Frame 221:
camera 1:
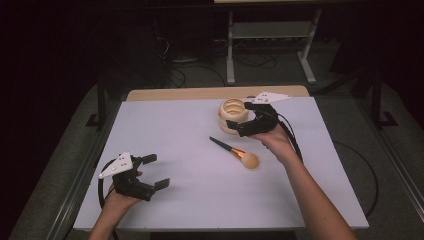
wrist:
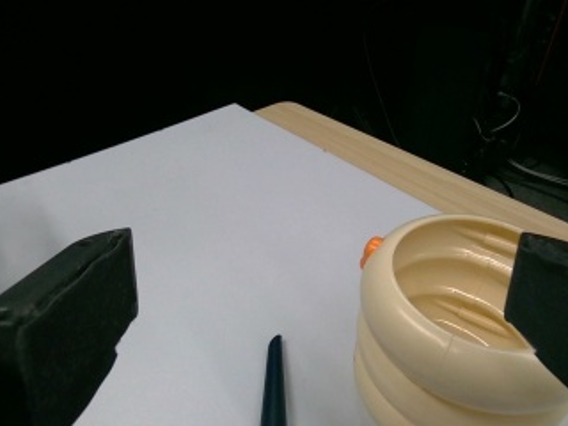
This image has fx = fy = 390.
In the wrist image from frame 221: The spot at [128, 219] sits 14.9 in from the camera.
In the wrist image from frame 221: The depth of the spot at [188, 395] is 9.2 in.
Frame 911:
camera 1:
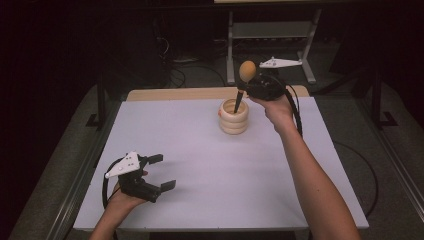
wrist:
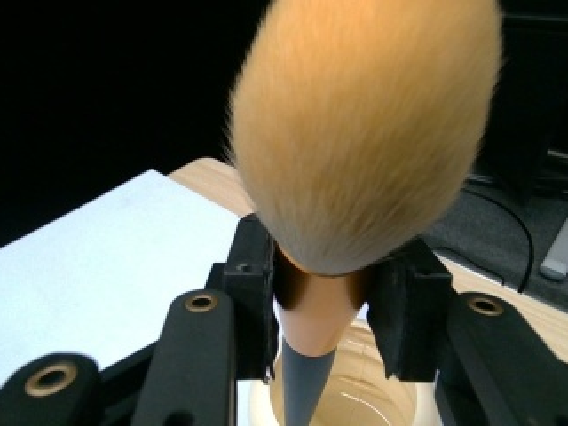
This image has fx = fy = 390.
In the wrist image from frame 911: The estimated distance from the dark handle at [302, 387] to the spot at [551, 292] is 47.9 in.
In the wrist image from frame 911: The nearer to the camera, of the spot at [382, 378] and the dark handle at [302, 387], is the dark handle at [302, 387].
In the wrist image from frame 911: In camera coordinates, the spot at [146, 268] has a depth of 16.7 in.
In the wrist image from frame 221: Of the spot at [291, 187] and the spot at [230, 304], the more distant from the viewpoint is the spot at [291, 187].
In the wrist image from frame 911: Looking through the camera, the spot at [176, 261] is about 16.8 in away.
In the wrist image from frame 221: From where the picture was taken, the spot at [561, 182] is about 52.3 in away.
